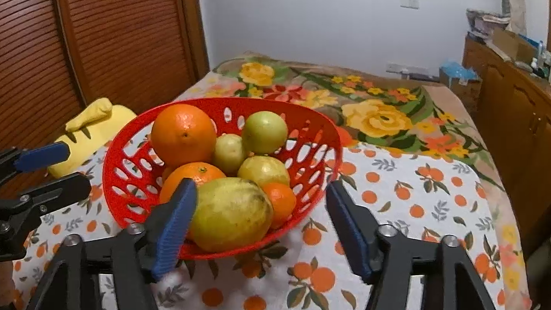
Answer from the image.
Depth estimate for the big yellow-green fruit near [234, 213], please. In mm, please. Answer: 145
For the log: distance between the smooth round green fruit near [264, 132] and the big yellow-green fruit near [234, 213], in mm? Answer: 130
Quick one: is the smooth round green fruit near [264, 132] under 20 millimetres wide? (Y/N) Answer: N.
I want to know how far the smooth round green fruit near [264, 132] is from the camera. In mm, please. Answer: 264
